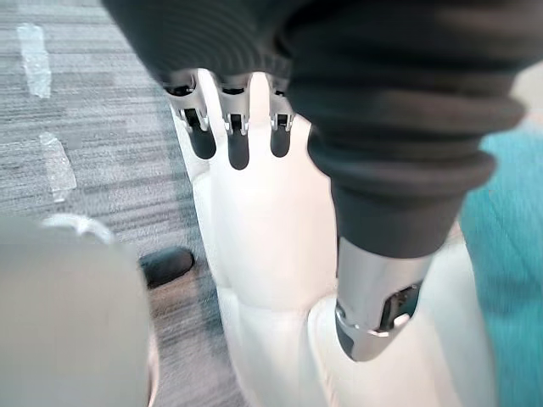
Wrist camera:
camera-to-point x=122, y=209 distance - 0.558m
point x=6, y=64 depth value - 0.527m
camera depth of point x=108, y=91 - 0.588m
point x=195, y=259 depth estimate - 0.590m
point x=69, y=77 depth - 0.565m
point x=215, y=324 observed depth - 0.587m
